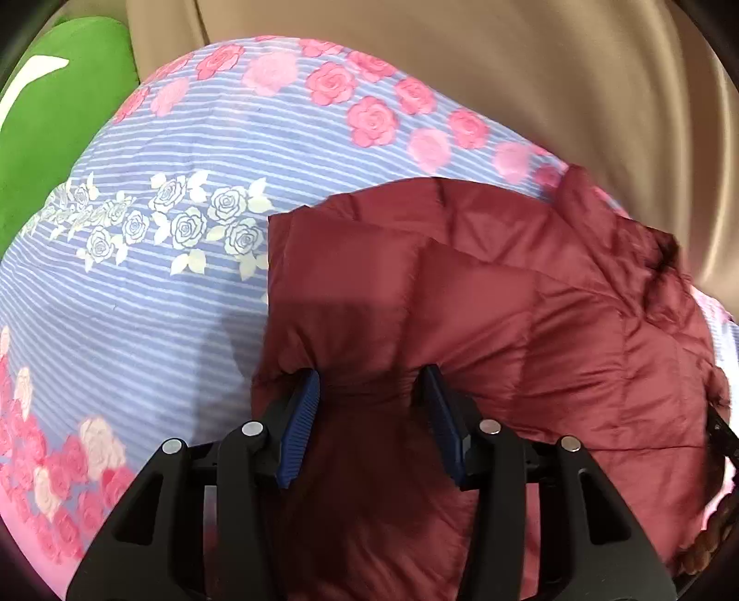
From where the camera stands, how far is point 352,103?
167 mm

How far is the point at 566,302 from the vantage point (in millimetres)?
119

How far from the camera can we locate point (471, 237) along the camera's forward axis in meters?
0.126

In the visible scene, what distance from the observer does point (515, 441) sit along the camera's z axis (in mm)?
67

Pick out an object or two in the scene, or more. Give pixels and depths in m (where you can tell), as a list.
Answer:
- green cushion (60, 116)
- maroon puffer jacket (508, 324): 0.117 m
- floral striped bedsheet (162, 287): 0.136 m

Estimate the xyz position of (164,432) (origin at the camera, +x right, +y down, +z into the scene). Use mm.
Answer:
(-107, 67, 107)

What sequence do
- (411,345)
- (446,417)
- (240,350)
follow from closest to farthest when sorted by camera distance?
1. (446,417)
2. (411,345)
3. (240,350)

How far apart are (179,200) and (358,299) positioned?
0.136m

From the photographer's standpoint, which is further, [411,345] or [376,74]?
[376,74]

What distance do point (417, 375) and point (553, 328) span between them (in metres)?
0.070

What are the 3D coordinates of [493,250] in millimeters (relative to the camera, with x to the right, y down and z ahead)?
(58, -25, 127)

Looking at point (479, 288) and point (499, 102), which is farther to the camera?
point (499, 102)

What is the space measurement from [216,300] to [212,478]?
107 mm

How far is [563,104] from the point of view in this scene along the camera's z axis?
0.137 metres

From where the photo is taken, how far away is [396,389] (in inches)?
4.50

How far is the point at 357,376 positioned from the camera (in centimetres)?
11.5

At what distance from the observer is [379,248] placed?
4.54 inches

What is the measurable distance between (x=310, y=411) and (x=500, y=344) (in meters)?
0.085
